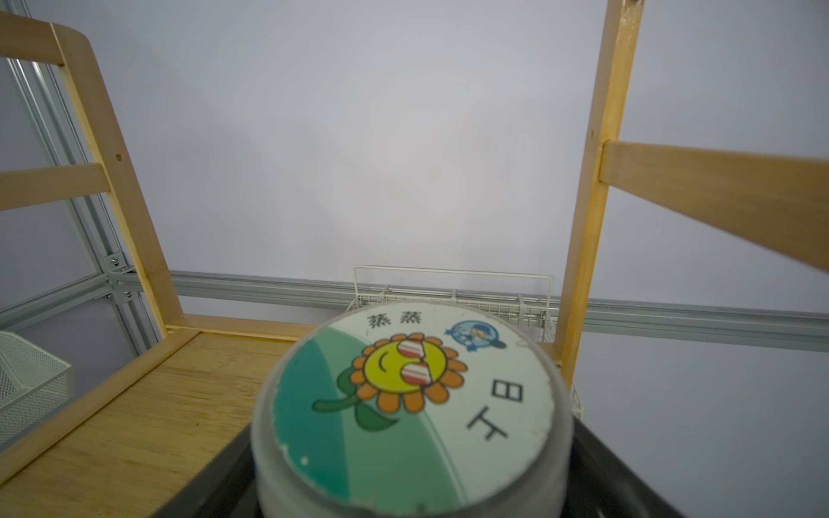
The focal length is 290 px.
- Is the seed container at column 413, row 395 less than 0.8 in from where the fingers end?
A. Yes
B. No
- B.
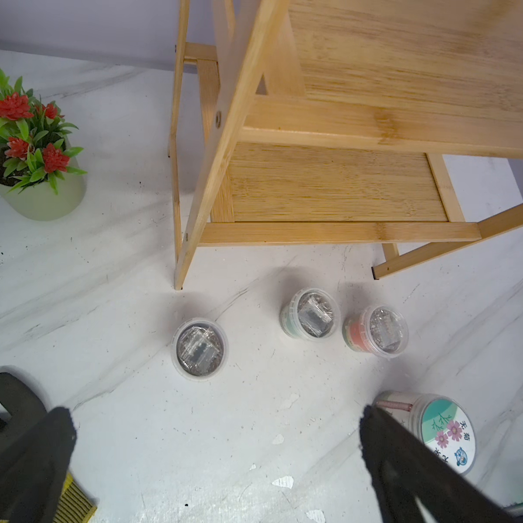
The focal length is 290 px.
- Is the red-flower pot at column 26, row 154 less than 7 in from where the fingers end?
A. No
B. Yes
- A.
